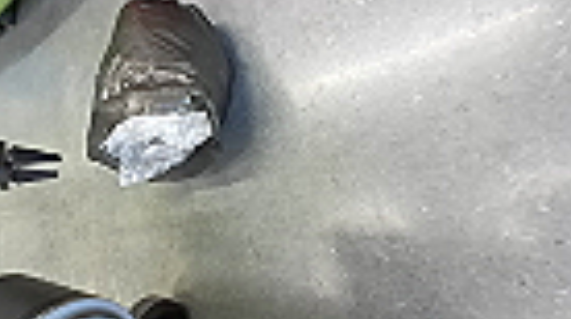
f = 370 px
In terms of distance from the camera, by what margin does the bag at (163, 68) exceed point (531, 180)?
5.1 inches
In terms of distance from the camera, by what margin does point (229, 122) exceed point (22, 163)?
6.1 inches
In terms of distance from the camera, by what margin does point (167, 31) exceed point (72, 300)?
13.4 inches
